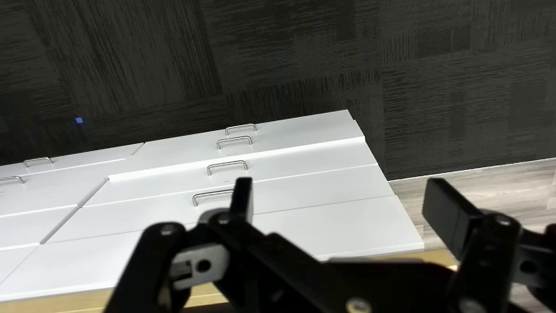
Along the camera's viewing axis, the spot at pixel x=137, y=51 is 1.17 m out.
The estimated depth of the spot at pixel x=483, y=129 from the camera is 1.29 m.
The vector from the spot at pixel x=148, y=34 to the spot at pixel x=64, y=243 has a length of 0.78 m.
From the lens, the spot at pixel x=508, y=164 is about 1.38 m away.
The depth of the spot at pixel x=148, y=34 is 1.14 m.
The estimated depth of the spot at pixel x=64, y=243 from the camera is 0.69 m.
